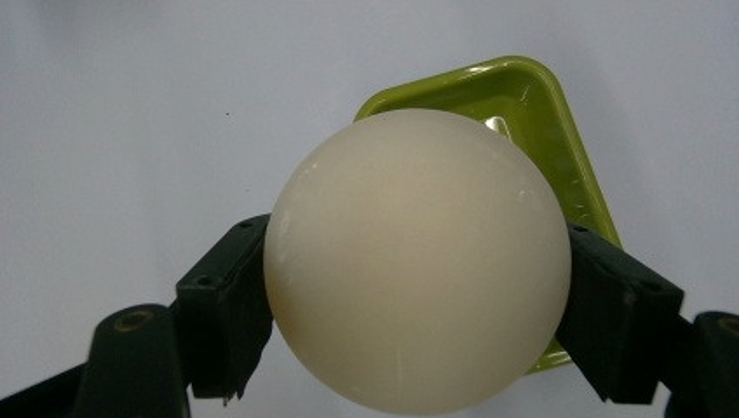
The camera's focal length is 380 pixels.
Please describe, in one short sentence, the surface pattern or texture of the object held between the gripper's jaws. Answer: The surface is smooth and largely plain, with a few faint scuffs.
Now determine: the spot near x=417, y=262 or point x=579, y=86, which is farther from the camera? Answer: point x=579, y=86
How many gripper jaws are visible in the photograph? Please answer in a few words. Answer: Two gripper jaws
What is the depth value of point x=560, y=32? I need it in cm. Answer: 20.0 cm
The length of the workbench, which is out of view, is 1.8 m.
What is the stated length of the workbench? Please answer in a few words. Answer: 1.8 m
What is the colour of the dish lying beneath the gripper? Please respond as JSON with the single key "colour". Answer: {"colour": "green"}
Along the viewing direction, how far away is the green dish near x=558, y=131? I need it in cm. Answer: 15.9 cm
